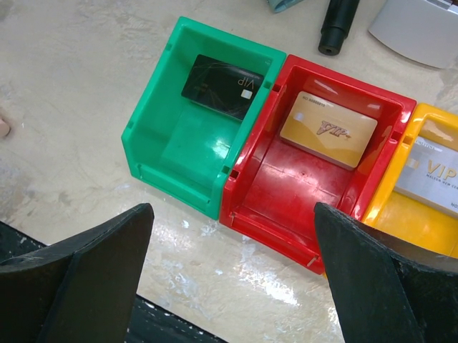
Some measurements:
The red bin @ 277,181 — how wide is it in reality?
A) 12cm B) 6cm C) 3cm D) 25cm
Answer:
A
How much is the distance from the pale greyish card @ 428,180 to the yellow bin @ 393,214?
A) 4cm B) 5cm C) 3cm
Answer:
B
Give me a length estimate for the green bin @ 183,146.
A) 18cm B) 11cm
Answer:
A
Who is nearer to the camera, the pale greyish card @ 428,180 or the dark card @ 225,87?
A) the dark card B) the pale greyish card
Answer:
B
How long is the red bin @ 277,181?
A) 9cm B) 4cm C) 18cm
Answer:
C
